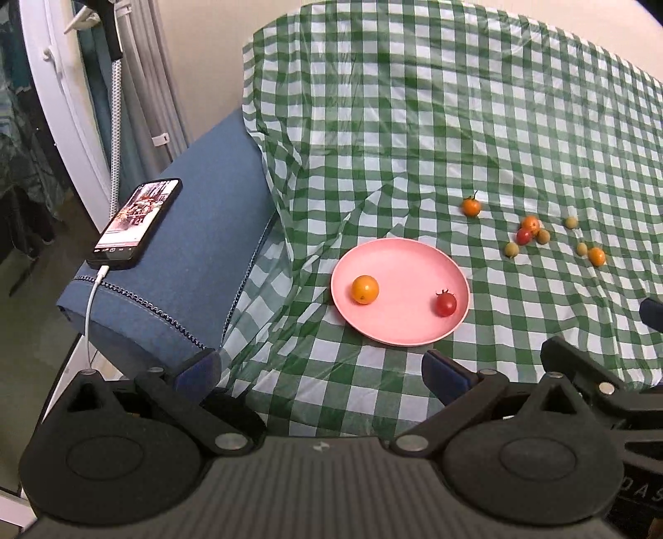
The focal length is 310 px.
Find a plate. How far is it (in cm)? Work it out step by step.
Location: (408, 265)
Edges: (333, 270), (466, 314)
Span in pixels = √((466 - 333)² + (314 - 270)²) = 140 px
Real span ≈ 19.8 cm
Depth = focal length · real span / span in pixels = 310 · 19.8 / 140 = 43.8 cm
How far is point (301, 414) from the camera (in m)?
0.332
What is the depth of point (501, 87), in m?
0.536
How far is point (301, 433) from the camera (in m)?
0.323
